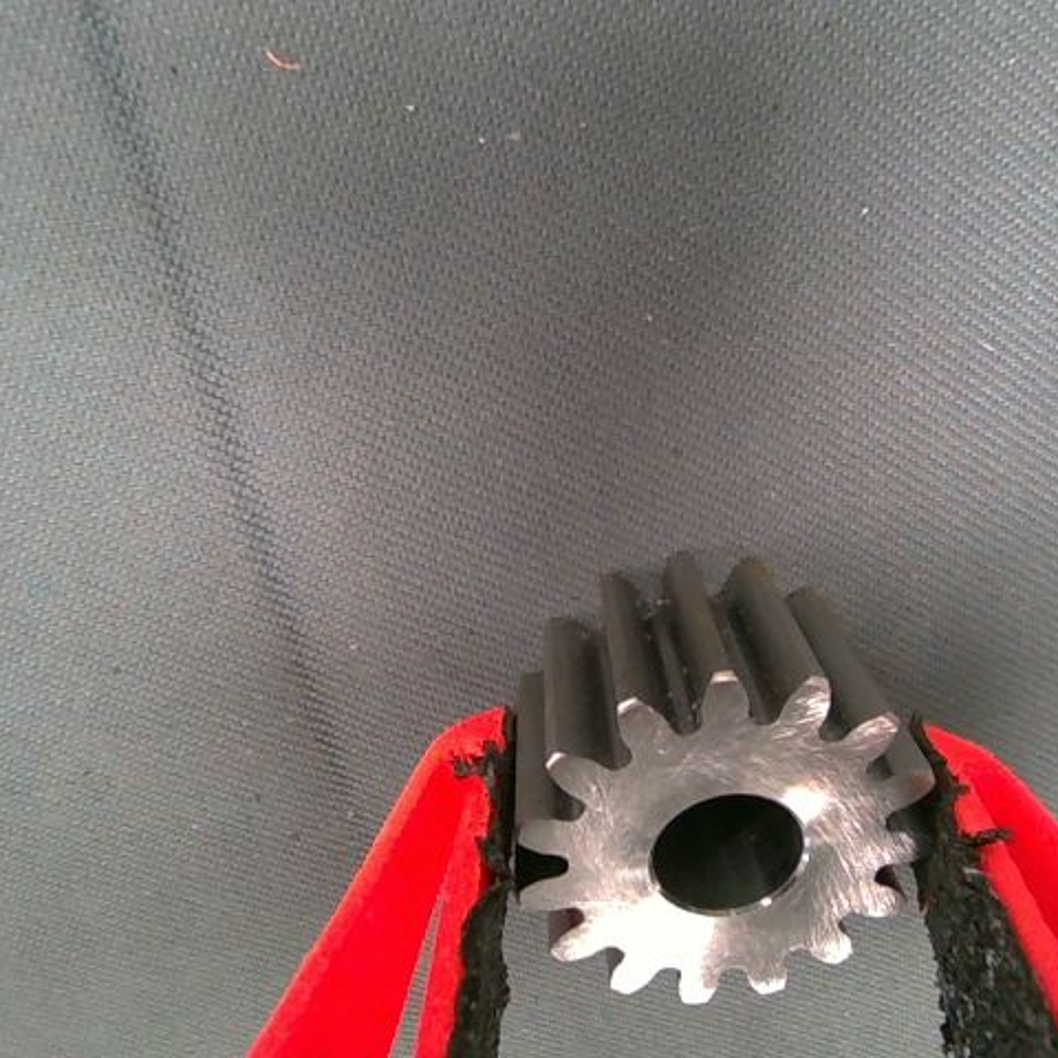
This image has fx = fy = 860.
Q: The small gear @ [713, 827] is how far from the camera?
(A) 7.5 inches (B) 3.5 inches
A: B
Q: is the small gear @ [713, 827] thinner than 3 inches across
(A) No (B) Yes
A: B
